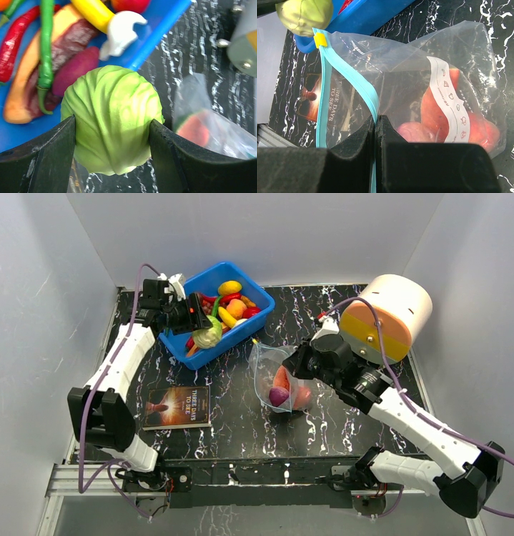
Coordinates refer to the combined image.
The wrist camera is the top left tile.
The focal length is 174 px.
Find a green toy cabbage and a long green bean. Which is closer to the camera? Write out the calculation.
Green toy cabbage: at (112, 108), depth ≈ 12.2 cm
Long green bean: at (45, 44), depth ≈ 25.3 cm
Depths: 12.2 < 25.3
Answer: green toy cabbage
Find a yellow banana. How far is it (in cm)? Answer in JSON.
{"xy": [94, 11], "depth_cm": 27.5}
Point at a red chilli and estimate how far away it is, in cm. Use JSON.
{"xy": [11, 44], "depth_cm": 25.1}
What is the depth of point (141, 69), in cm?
40.1
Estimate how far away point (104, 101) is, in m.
0.127
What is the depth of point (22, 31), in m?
0.259
